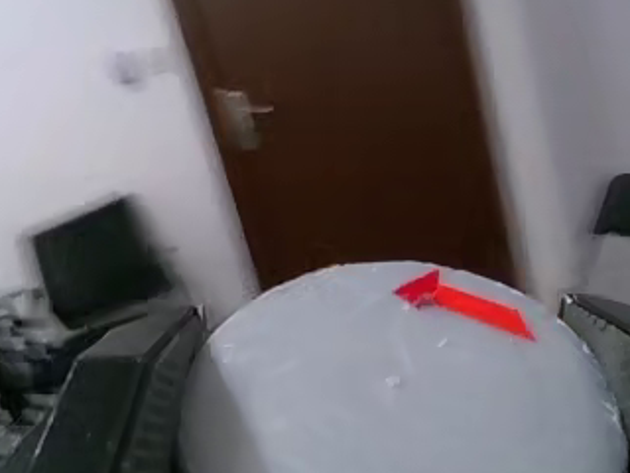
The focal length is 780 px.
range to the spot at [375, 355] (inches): 3.5
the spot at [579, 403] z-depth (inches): 3.3
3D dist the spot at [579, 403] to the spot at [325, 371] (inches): 1.1
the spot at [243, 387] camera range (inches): 3.4
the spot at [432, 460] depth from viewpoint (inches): 3.1
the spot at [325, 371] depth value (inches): 3.5
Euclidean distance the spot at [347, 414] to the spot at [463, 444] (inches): 0.5
